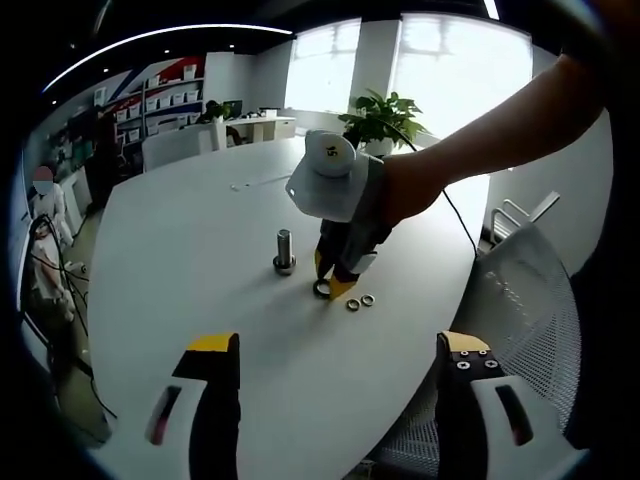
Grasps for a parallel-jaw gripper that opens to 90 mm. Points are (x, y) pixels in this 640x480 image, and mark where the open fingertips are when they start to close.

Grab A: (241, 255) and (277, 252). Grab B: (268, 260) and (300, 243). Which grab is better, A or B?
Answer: B

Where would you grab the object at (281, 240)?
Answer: [[273, 254], [294, 247]]

